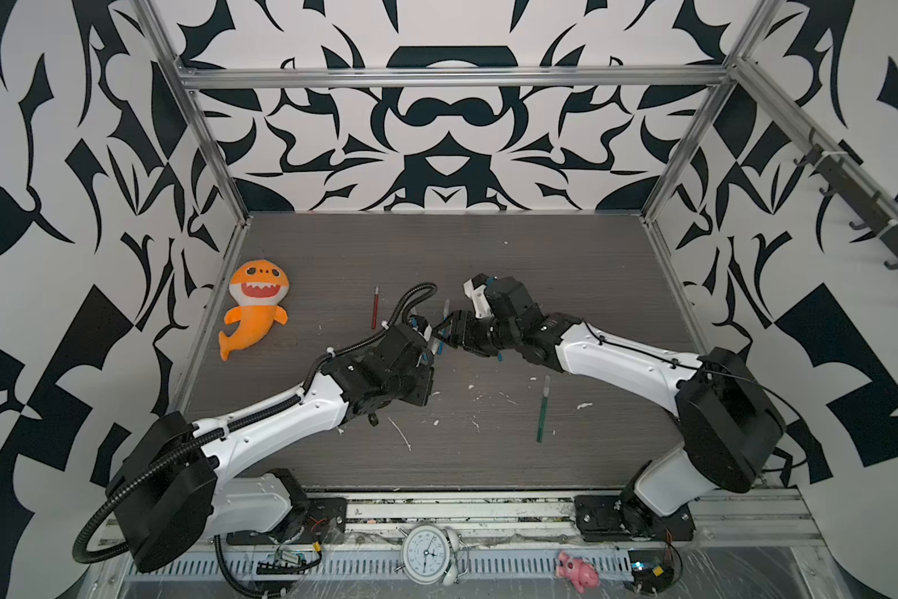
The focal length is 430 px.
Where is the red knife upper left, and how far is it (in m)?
(374, 316), 1.012 m
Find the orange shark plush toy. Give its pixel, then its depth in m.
(258, 287), 0.966 m
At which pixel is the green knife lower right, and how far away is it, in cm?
(544, 399), 89.4 cm
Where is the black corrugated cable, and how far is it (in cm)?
(299, 395), 52.0 cm
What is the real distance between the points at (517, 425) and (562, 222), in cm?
61.8
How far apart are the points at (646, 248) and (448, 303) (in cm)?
59.6
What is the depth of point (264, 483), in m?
0.622
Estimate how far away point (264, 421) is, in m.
0.481
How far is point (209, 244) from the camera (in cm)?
112.0
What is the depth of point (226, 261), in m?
1.186
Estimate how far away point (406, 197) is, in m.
1.231
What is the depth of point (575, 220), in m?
1.262
